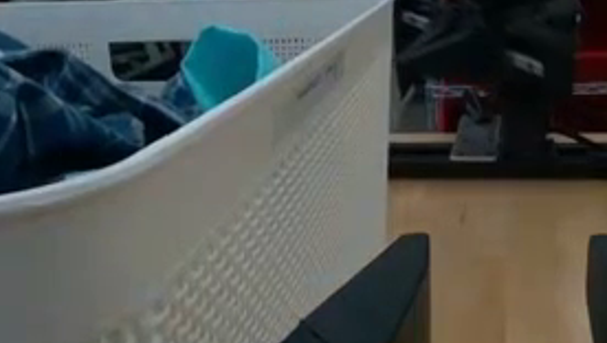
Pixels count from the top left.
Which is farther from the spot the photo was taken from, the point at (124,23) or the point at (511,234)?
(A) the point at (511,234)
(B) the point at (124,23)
(A) the point at (511,234)

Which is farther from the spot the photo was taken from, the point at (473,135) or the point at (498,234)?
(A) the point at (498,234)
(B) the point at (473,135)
(B) the point at (473,135)

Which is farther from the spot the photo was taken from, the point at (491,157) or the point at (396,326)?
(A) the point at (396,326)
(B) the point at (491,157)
(B) the point at (491,157)

